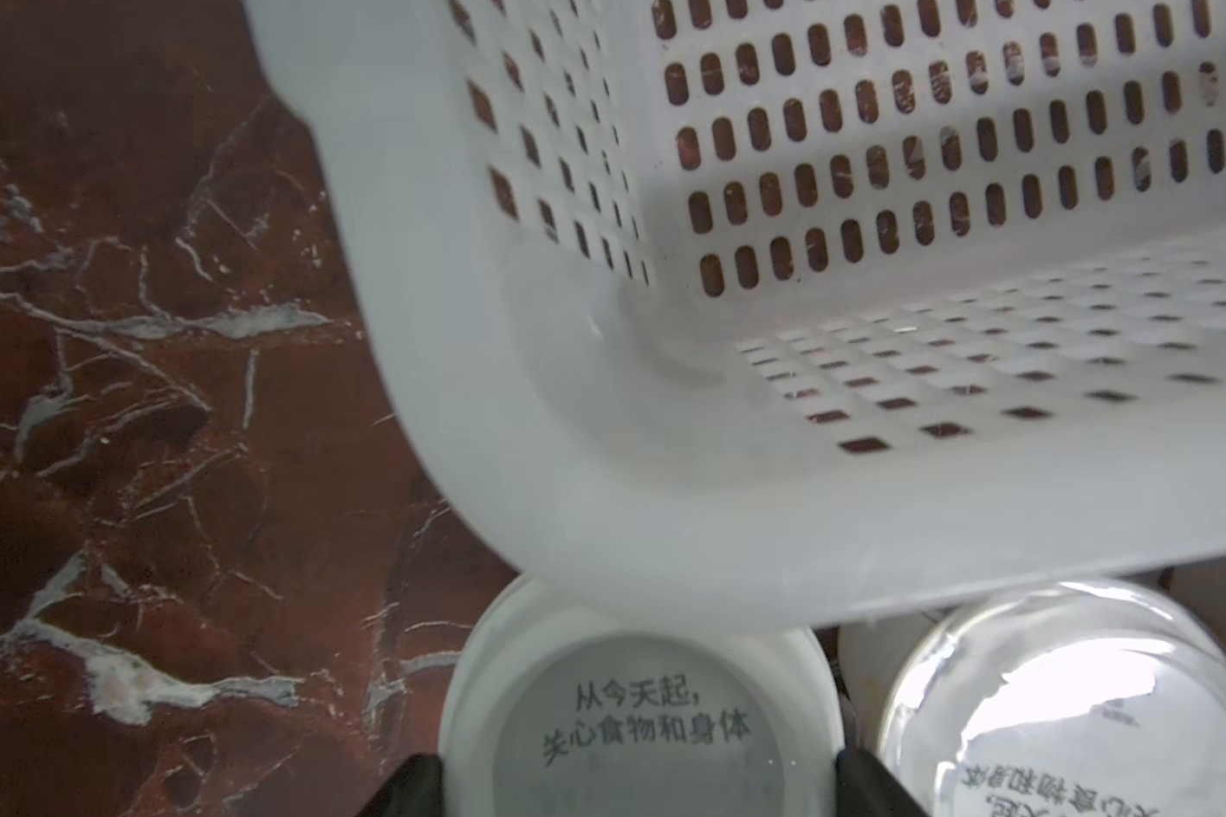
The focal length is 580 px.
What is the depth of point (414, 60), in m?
0.06
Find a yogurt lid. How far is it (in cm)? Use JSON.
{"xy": [639, 755], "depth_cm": 9.3}
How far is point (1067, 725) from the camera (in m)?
0.11
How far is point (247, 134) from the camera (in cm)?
16.5
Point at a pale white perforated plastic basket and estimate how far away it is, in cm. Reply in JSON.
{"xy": [893, 268], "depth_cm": 15.6}
